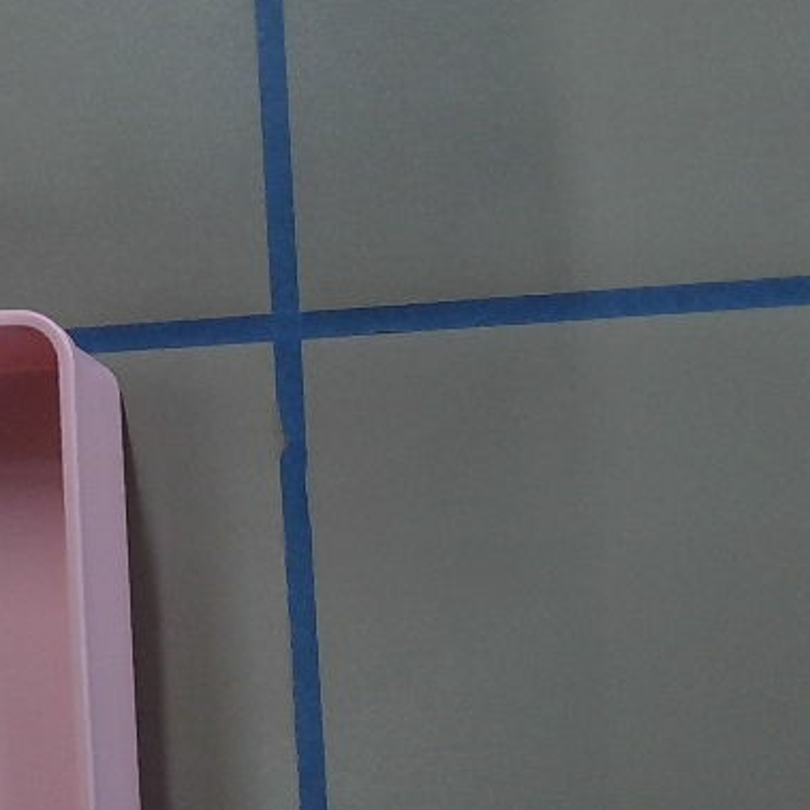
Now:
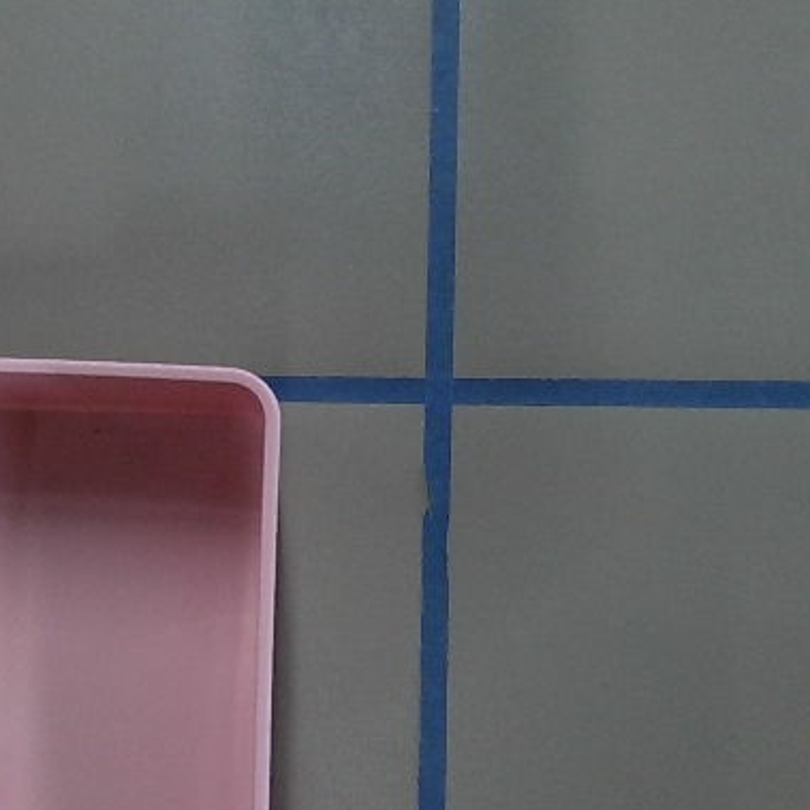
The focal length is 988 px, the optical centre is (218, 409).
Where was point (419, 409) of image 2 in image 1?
[268, 347]
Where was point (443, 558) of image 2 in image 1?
[302, 499]
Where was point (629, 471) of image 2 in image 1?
[485, 394]
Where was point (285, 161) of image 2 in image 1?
[111, 100]
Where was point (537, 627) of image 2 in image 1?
[403, 562]
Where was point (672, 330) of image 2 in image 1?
[519, 244]
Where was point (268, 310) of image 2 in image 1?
[105, 258]
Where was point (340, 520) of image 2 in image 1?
[195, 468]
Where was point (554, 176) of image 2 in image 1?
[387, 94]
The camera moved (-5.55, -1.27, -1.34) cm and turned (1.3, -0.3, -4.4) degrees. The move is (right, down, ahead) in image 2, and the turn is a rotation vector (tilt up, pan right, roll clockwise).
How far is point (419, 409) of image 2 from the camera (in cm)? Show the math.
Same point in image 1: (268, 347)
Lens distortion: small
Without the rotation = (268, 347) rotated by (-1.3, 0.3, 4.4) degrees = (277, 374)
Shift in x = 277 - 419 = -142 px
Pixels from centre = 277 - 218 = 59 px
Depth = (focal length * move right - pixels from centre * move ahead) / shift = (988 * (-5.55) - 59 * (-1.34)) / (-142) = (-5483.4 - (-79.06)) / (-142) = -5404.34 / (-142) = 38.1 cm
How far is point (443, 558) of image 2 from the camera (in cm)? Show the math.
Same point in image 1: (302, 499)
Lens distortion: small
Without the rotation = (302, 499) rotated by (-1.3, 0.3, 4.4) degrees = (299, 528)
Shift in x = 299 - 443 = -144 px
Pixels from centre = 299 - 218 = 81 px
Depth = (focal length * move right - pixels from centre * move ahead) / shift = (988 * (-5.55) - 81 * (-1.34)) / (-144) = (-5483.4 - (-108.54)) / (-144) = -5374.86 / (-144) = 37.3 cm
